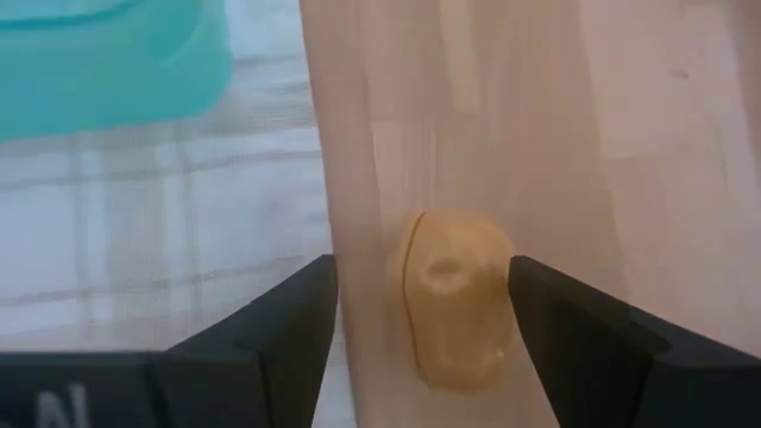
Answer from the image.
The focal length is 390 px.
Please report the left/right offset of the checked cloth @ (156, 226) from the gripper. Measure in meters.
Left 0.088 m
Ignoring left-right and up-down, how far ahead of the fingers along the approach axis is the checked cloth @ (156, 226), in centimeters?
2.7 cm
